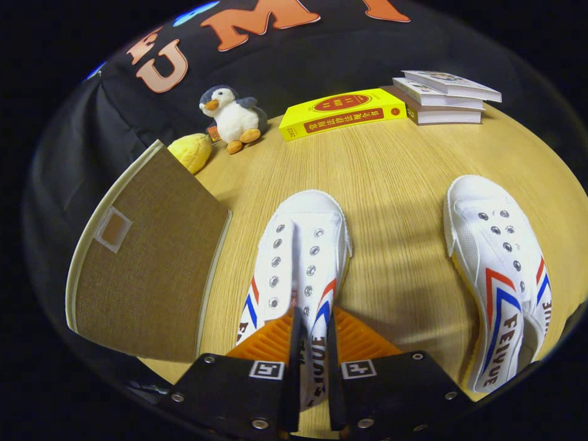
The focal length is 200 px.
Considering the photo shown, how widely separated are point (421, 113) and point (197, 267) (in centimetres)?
46.4

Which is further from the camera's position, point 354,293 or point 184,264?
point 184,264

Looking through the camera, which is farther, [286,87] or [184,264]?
[286,87]

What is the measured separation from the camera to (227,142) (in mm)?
477

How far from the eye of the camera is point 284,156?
37.1 centimetres

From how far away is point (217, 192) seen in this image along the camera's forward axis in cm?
38.1

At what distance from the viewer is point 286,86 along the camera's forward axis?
557mm

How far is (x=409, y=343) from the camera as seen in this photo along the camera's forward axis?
102mm

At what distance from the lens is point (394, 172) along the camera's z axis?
0.753 feet

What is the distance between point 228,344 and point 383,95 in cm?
58.9

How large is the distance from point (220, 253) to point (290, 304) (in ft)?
0.531

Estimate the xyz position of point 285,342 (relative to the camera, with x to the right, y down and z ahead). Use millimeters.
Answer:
(-7, 75, 90)

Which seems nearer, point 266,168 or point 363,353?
point 363,353

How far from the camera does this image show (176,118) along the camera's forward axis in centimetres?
71.0

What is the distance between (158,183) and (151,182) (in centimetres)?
1.1

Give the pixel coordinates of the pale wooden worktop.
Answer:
[392,184]

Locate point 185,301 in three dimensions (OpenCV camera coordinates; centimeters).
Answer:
(-12.7, 10.3, 19.0)

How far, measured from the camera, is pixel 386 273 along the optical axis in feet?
0.491
